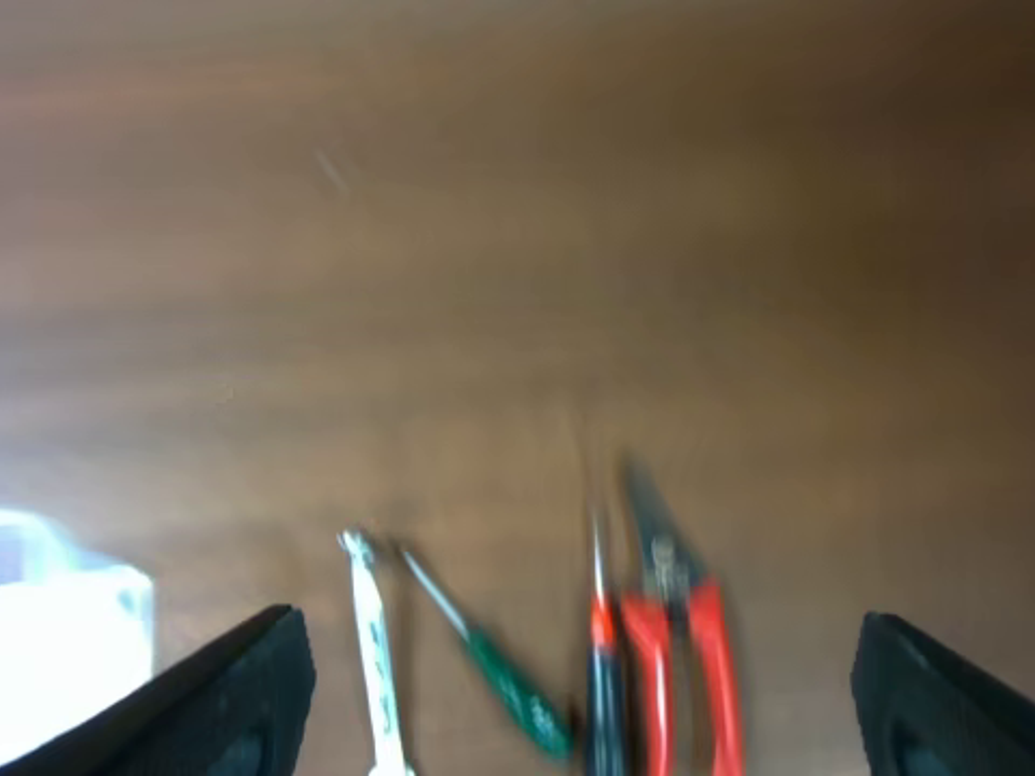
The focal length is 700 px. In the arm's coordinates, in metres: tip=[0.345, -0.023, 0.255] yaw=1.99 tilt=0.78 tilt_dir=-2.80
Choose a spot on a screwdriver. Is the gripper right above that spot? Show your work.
Screwdriver: pixel (522, 697)
Going straight down, the gripper lands at: (539, 639)
Offset right in the image: about -0.008 m
Offset up in the image: about -0.026 m
Image right, in the arm's axes = (cos(yaw), sin(yaw)) = (cos(1.99), sin(1.99)) = (-0.407, 0.913)
Image up, in the arm's axes = (-sin(yaw), cos(yaw)) = (-0.913, -0.407)
Move = offset right * image right + offset up * image up = -0.008 * (-0.407, 0.913) + (-0.026) * (-0.913, -0.407) = (0.027, 0.003) m
Goal = tip + move = (0.345, -0.023) + (0.027, 0.003) = (0.372, -0.020) m
Distance to move = sqrt(0.027^2 + 0.003^2) = 0.027 m
Lined up (within 0.02 m)? 0.027 >= 0.02, so no
